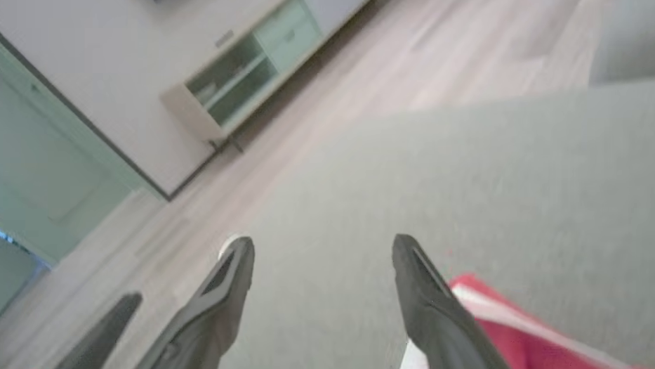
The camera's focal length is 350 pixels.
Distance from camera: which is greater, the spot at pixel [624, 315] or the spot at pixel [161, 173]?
spot at pixel [161, 173]
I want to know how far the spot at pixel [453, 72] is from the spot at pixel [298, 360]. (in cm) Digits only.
136.1
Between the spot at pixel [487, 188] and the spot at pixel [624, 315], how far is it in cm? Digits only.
14.8
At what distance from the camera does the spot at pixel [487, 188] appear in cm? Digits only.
31.3
